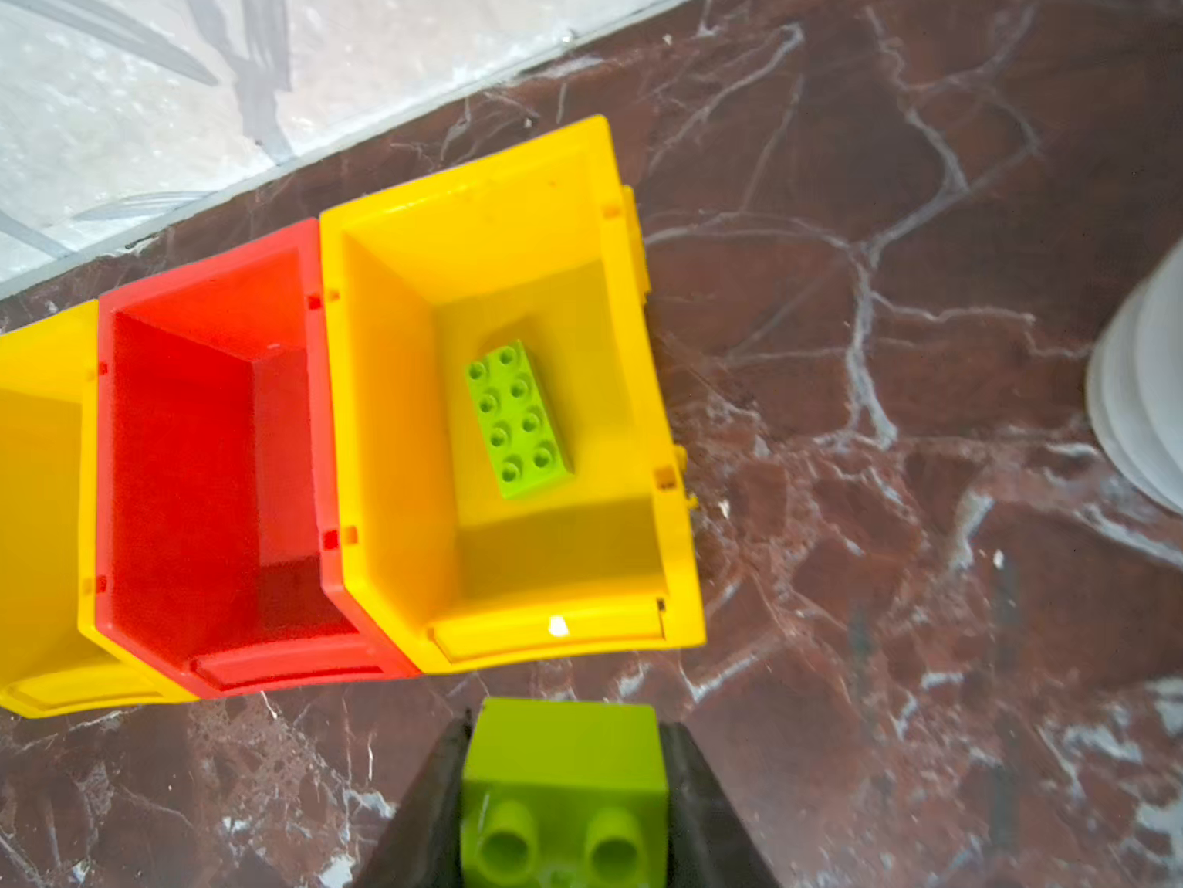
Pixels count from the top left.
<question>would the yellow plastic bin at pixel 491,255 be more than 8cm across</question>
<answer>Yes</answer>
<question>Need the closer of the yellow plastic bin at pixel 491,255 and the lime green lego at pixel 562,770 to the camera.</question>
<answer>The lime green lego</answer>
